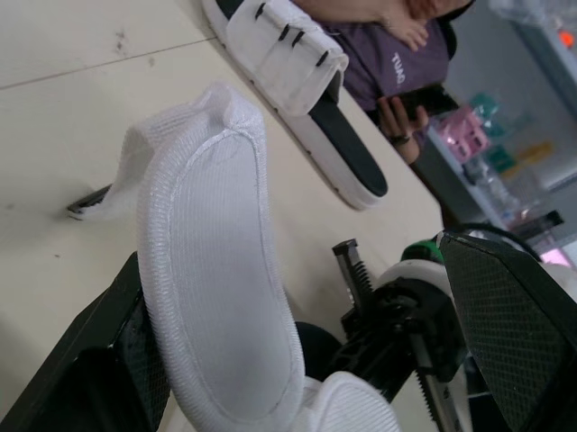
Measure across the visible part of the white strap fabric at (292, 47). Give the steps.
Actual size ≈ 7.9 cm
Opposite edges: (255, 79), (319, 24)
Apparent size = √((319 - 255)² + (79 - 24)²) = 84 px
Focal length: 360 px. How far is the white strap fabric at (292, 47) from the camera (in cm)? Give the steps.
Distance from the camera = focal length × actual size / apparent size = 360 × 7.9 / 84 = 33.9 cm
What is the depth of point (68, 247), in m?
0.14
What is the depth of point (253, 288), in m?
0.09
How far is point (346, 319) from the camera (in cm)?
23.0
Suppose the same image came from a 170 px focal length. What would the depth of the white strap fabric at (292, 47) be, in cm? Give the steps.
Distance from the camera = focal length × actual size / apparent size = 170 × 7.9 / 84 = 16.0 cm
